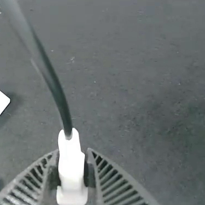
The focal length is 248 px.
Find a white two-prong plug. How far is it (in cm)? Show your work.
Location: (70, 175)
Endpoints: (58, 167), (83, 167)
Size in pixels = 83 - 58 = 25 px
True size ≈ 1.3 cm
Depth = focal length × true size / size in pixels = 248 × 1.3 / 25 = 12.9 cm
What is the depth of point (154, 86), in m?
0.247
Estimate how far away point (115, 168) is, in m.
0.112
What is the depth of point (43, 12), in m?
0.339
